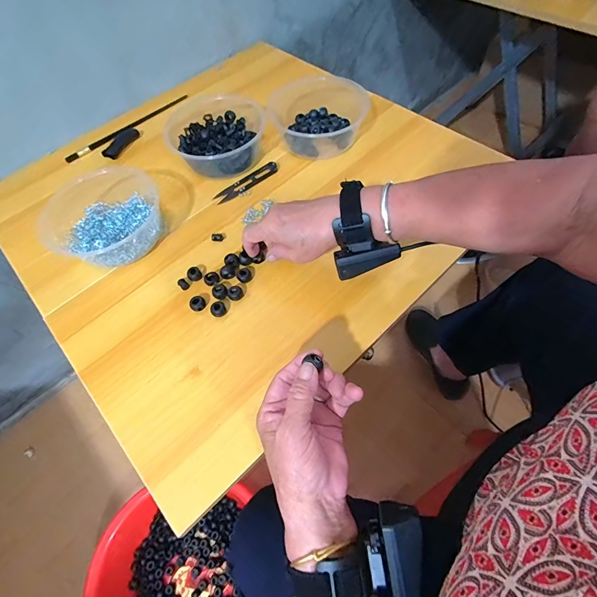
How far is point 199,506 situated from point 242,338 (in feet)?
0.52

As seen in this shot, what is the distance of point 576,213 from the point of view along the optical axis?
0.26m

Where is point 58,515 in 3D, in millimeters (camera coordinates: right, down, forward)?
(-553, 500, 792)

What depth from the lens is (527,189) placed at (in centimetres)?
26.5

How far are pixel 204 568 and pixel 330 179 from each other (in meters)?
0.73

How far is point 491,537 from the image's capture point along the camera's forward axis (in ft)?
0.69

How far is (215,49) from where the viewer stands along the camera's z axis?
1.962ft

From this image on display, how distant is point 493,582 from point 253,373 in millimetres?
240

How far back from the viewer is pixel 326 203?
1.092ft

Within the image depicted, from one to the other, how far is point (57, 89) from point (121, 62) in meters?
0.11

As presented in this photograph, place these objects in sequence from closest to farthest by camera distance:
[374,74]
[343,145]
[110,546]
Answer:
[343,145] → [110,546] → [374,74]

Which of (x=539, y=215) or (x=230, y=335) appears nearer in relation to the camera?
(x=539, y=215)

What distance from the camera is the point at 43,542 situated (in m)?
0.76

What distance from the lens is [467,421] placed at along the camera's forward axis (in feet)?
2.42

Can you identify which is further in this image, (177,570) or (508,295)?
(177,570)

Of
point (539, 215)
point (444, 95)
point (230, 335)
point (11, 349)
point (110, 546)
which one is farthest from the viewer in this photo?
point (444, 95)

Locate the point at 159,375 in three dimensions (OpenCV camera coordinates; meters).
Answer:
(-0.144, 0.079, 0.355)

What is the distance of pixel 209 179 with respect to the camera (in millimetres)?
488

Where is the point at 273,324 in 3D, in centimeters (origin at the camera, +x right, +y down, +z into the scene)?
(-2.8, 2.9, 38.2)

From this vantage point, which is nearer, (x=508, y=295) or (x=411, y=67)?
(x=508, y=295)

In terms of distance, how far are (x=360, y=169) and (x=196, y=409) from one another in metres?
0.38

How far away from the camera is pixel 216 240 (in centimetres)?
43.7

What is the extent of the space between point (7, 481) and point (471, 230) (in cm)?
106.9
